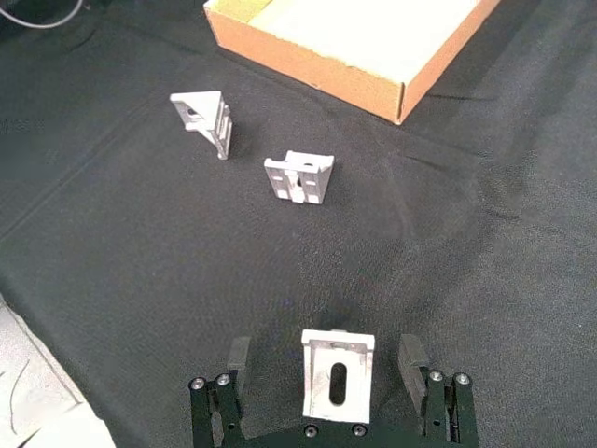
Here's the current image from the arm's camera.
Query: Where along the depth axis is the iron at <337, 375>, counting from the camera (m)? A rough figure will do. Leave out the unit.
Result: 0.18
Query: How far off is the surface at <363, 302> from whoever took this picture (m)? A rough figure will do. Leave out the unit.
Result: 0.23
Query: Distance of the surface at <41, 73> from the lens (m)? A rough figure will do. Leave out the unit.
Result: 0.37
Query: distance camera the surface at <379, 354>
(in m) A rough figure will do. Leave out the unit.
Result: 0.21
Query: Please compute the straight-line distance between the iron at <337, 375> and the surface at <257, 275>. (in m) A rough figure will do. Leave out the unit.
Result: 0.09
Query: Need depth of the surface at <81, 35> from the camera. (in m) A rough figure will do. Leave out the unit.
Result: 0.39
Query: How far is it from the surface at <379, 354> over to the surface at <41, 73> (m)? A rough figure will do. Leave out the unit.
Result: 0.42
